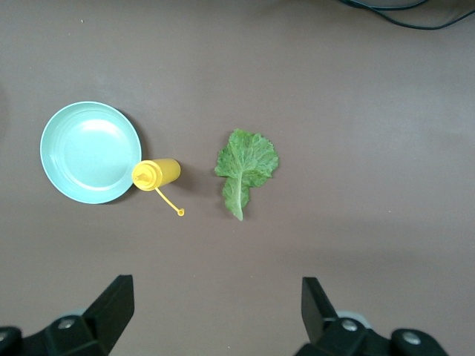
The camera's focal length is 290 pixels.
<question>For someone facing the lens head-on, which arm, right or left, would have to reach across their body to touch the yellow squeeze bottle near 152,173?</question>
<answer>left</answer>
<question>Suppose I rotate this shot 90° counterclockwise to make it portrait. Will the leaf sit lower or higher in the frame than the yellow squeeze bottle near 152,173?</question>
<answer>higher</answer>
